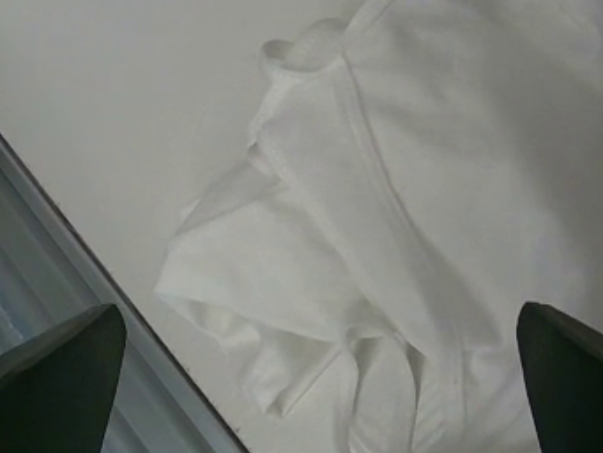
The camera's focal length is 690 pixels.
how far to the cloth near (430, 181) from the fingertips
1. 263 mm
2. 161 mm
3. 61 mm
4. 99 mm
4
